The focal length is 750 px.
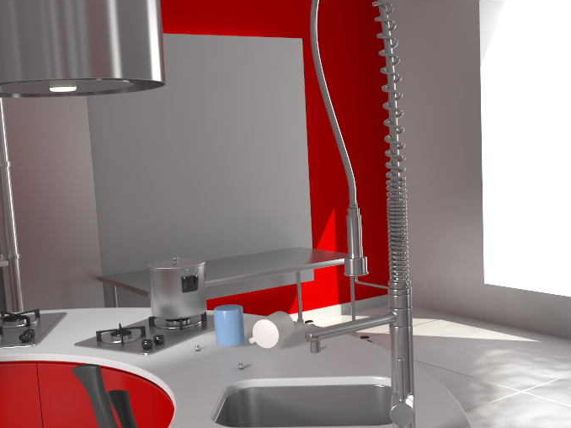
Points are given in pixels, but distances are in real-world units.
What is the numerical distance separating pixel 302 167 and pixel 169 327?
11.1ft

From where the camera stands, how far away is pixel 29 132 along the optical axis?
4.37m

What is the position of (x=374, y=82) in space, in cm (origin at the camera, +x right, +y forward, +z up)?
(74, 634, 110)

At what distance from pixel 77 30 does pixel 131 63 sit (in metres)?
0.18

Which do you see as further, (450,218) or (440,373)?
(450,218)

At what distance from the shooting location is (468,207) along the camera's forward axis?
581 cm

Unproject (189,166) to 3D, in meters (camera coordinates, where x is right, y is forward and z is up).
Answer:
(-0.65, 5.05, 0.32)

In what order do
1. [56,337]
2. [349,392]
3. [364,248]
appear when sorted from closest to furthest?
1. [349,392]
2. [56,337]
3. [364,248]

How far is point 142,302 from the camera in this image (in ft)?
16.1

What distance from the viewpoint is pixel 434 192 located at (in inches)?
240

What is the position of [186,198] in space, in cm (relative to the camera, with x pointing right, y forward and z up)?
(-67, 505, 10)

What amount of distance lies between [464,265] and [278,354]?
415 centimetres

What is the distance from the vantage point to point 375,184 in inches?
252

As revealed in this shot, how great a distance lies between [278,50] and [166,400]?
13.1 feet

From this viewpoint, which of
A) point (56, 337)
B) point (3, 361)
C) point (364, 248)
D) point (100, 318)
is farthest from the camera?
point (364, 248)

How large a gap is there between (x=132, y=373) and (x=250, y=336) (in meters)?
0.38

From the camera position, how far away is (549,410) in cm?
386

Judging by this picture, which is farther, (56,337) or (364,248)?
(364,248)

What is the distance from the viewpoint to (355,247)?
139 centimetres

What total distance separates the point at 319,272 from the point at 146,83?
12.3 ft

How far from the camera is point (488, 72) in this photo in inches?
223

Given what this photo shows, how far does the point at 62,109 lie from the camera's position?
4.48 m

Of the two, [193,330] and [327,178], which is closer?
[193,330]
